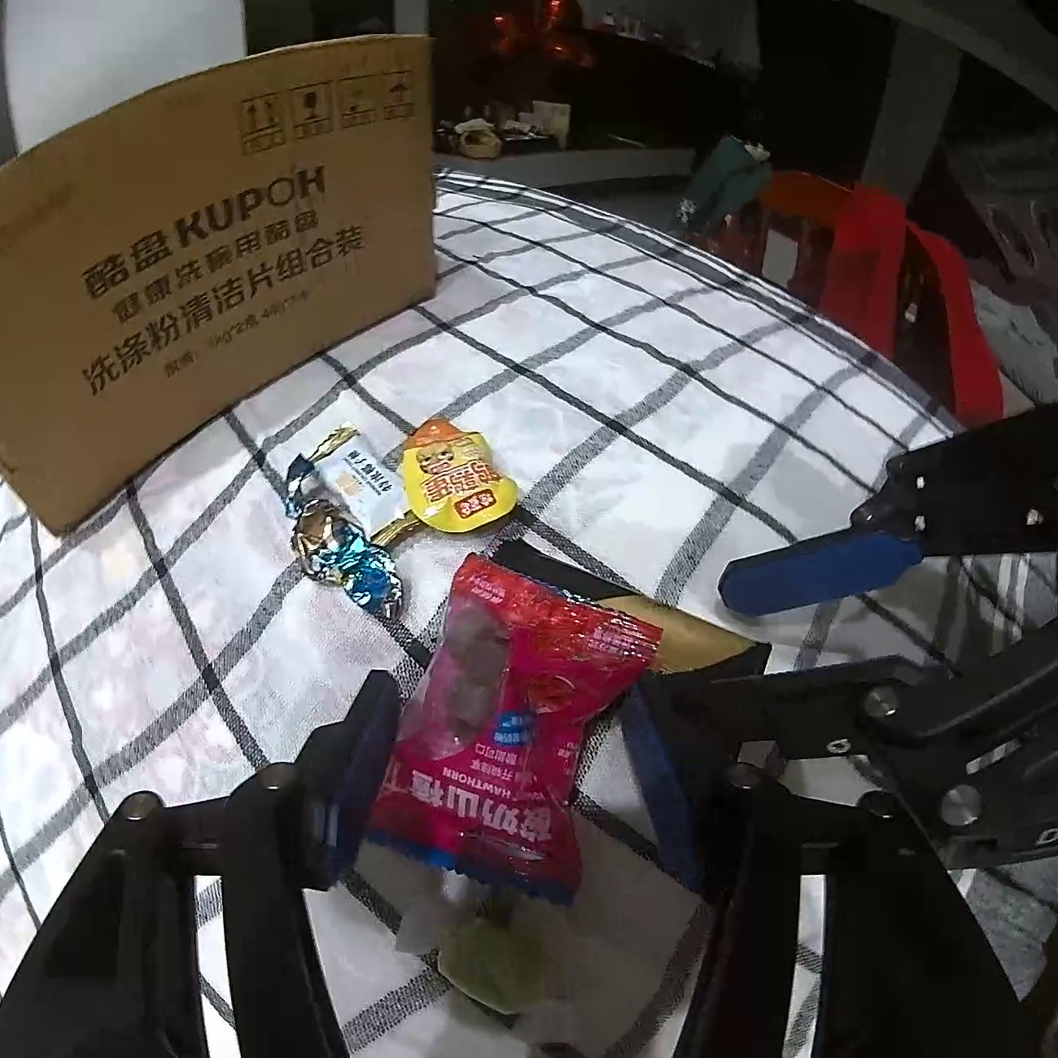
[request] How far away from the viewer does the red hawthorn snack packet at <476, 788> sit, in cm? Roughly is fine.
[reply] approximately 10 centimeters
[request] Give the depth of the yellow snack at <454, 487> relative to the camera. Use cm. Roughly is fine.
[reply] approximately 15 centimeters
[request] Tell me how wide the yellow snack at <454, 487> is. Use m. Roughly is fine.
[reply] approximately 0.03 meters
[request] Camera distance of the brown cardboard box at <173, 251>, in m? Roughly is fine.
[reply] approximately 0.13 meters
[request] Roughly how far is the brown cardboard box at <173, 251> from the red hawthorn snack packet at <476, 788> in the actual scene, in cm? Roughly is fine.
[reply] approximately 20 centimeters
